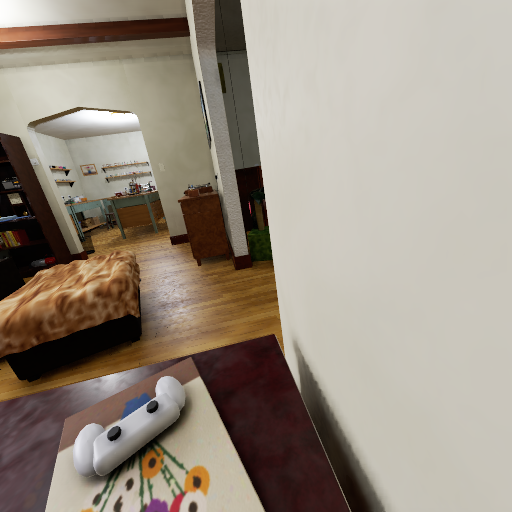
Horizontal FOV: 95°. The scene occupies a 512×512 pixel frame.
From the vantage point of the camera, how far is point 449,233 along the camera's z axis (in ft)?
0.375

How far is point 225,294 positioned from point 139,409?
1.643 meters

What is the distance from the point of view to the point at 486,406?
113 millimetres

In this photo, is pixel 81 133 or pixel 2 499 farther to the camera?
pixel 81 133

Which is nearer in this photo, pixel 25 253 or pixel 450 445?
pixel 450 445

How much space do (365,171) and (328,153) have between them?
0.057 meters

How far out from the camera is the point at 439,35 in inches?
3.98

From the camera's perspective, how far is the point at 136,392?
40.0 cm

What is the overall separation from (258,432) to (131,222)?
17.712 feet

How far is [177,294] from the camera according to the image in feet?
6.904

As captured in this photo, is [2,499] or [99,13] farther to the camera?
[99,13]

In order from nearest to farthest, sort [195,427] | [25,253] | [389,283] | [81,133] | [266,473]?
[389,283] < [266,473] < [195,427] < [25,253] < [81,133]

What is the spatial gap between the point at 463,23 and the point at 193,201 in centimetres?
254.7

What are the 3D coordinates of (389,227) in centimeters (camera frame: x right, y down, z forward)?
(8.9, -1.9, 15.3)

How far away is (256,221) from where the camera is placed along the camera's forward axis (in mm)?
2672

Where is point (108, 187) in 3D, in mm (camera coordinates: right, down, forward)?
(-4527, -2103, 7094)

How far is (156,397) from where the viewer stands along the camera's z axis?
0.353 m

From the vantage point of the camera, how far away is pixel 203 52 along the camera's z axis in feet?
5.922

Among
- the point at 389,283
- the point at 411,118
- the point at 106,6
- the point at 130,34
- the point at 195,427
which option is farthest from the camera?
the point at 130,34

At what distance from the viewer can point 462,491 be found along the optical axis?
0.137 metres

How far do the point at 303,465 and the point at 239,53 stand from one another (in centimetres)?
426.0

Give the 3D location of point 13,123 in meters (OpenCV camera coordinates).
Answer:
(-3.145, -1.718, 2.997)

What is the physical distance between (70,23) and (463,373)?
3.714m
